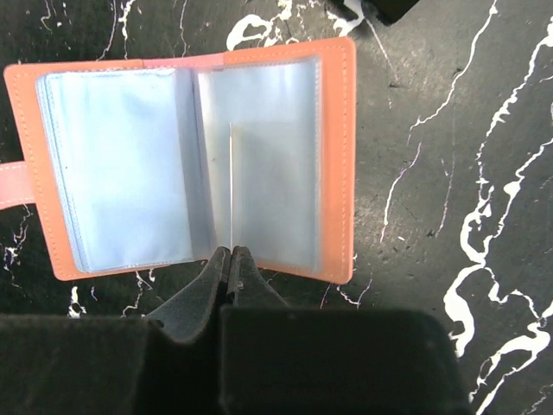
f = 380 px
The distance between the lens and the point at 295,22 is 17.3 centimetres.
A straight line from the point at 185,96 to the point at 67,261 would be 10.0 centimetres long.
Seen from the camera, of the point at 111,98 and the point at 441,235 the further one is the point at 441,235.
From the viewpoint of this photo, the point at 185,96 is 17.2 centimetres away.
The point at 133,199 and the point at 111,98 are 4.8 centimetres apart.
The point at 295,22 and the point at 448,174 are 10.4 centimetres apart.
